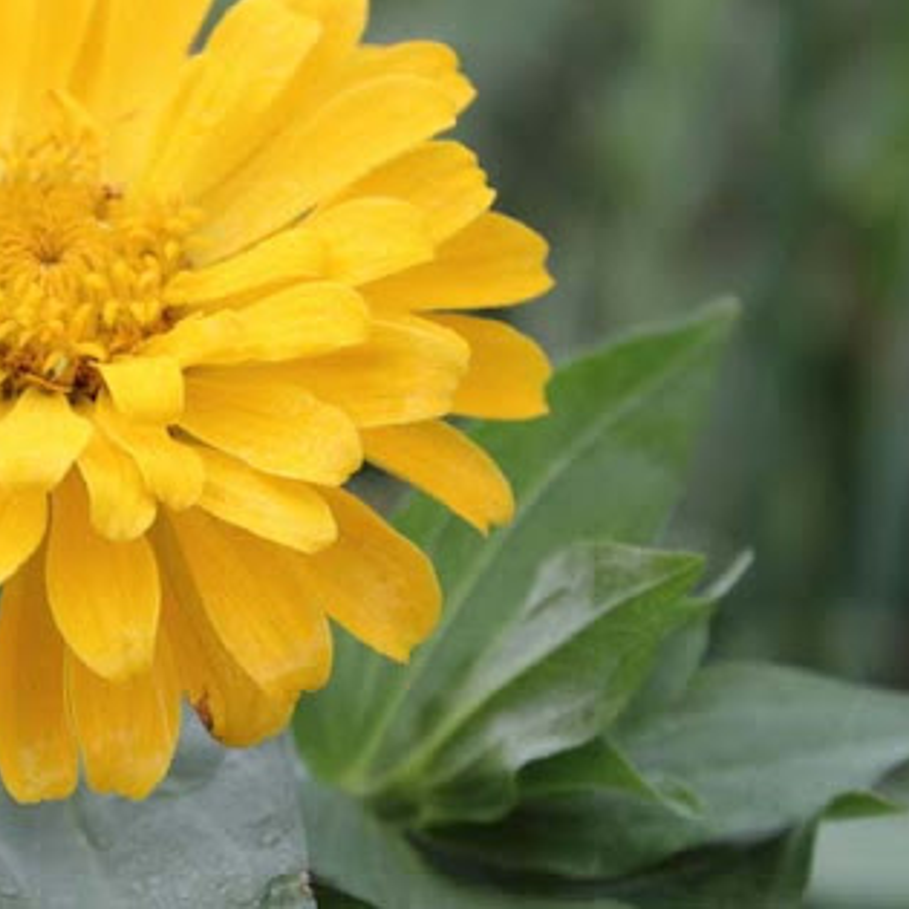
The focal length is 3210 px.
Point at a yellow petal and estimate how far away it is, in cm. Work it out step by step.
Position in the image: (324, 160)
Edges: (189, 243), (466, 88)
Size in pixels = √((466 − 189)² + (243 − 88)²) = 317 px
Actual size ≈ 2.3 cm
Distance from the camera = focal length × actual size / size in pixels = 3210 × 2.3 / 317 = 23.3 cm
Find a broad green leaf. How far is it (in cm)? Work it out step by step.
Position in the image: (558, 509)
Edges: (315, 769), (731, 307)
Size in pixels = √((731 − 315)² + (769 − 307)²) = 622 px
Actual size ≈ 4.8 cm
Distance from the camera = focal length × actual size / size in pixels = 3210 × 4.8 / 622 = 24.8 cm
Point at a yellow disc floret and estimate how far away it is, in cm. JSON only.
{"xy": [50, 264], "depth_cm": 24.7}
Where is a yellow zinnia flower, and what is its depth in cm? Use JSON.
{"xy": [53, 339], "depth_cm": 23.8}
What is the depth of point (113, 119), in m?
0.26
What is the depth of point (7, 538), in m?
0.21
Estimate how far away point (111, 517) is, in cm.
20.9
